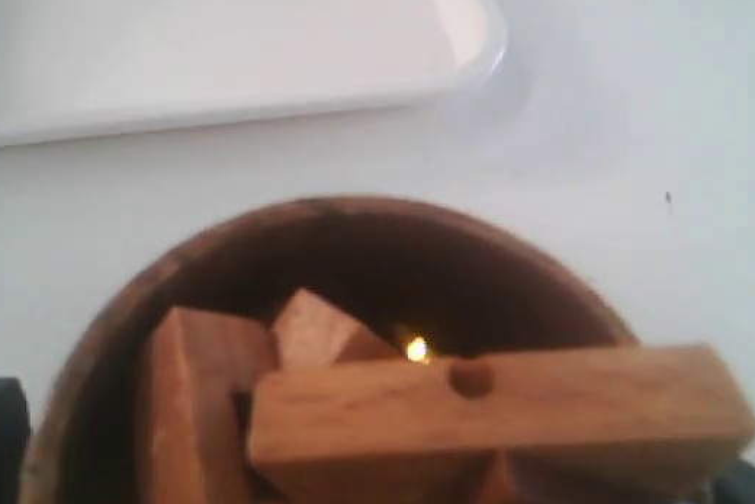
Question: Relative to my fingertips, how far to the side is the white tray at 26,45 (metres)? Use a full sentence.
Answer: Laterally, the white tray at 26,45 lies away from the gripper tips by 0.087 m left.

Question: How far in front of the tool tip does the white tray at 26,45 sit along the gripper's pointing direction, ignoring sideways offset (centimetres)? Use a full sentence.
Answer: The white tray at 26,45 lies ahead of the gripper tips, along the gripper axis, by 13.7 cm.

